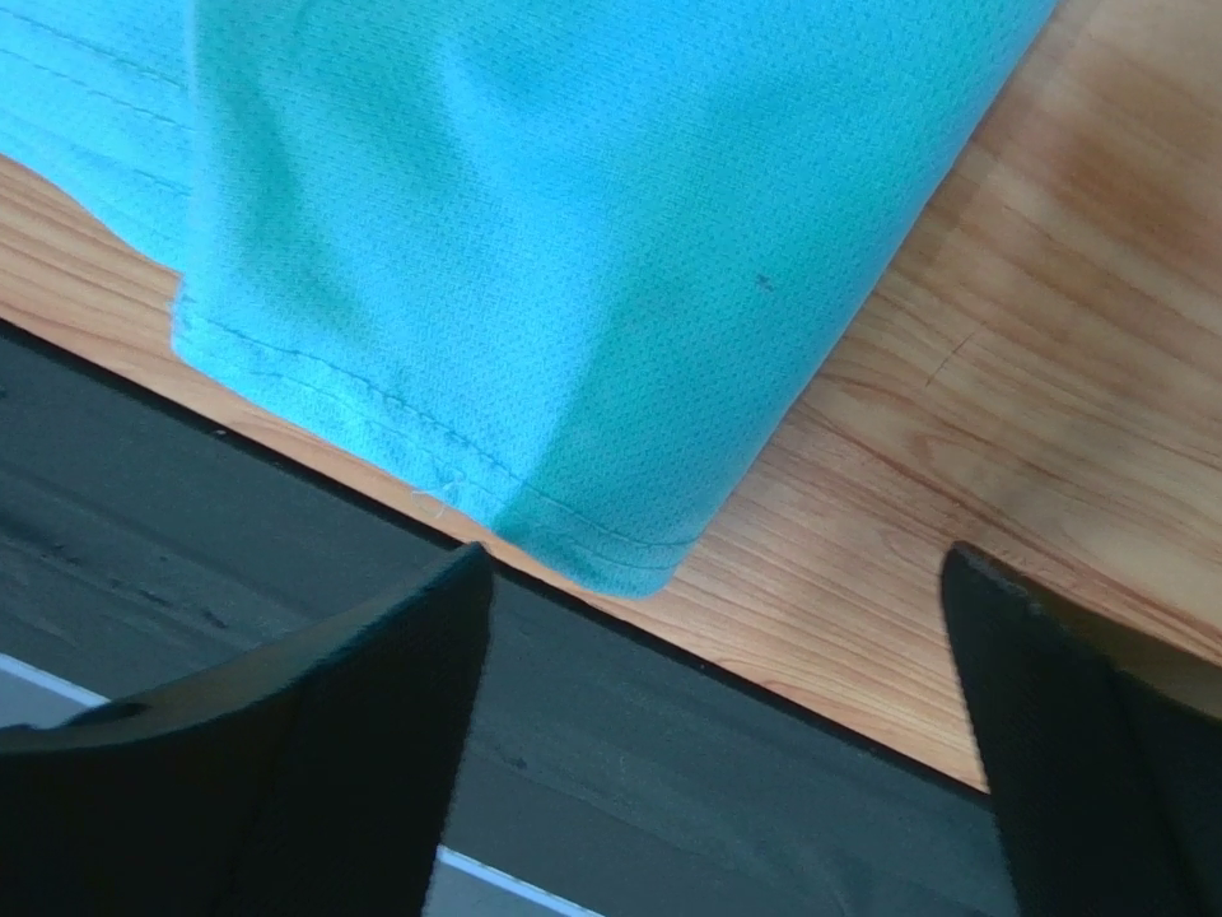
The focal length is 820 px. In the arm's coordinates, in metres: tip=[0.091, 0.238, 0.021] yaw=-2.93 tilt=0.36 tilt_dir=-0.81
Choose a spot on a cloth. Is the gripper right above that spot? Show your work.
Cloth: at (528, 218)
Going straight down, the gripper lands at: (734, 510)
Offset right in the picture ≈ -0.028 m
Offset up in the picture ≈ 0.059 m
Picture right, in the arm's axes = (cos(yaw), sin(yaw)) = (cos(-2.93), sin(-2.93)) = (-0.978, -0.210)
Picture up, in the arm's axes = (-sin(yaw), cos(yaw)) = (0.210, -0.978)
Move = offset right × picture right + offset up × picture up = -0.028 × (-0.978, -0.210) + 0.059 × (0.210, -0.978) = (0.040, -0.052) m
Goal = tip + move = (0.091, 0.238) + (0.040, -0.052) = (0.131, 0.186) m
Length of the move = √(0.040² + (-0.052)²) = 0.066 m
Lined up (within 0.02 m)? 0.066 ≥ 0.02, so no
